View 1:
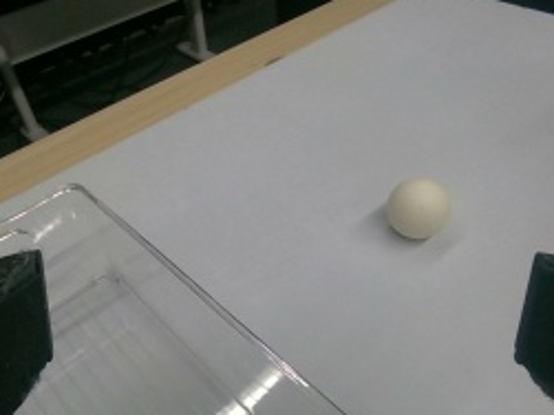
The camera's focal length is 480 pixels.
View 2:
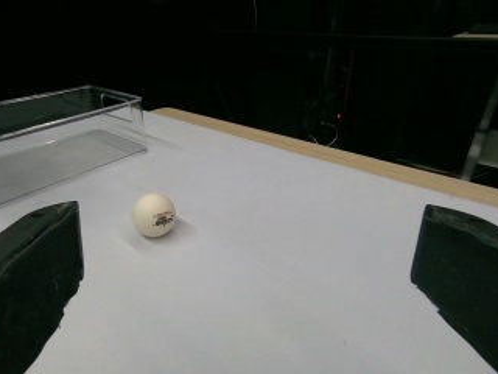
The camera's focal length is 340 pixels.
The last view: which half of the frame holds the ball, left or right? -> left
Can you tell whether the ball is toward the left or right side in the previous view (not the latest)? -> right
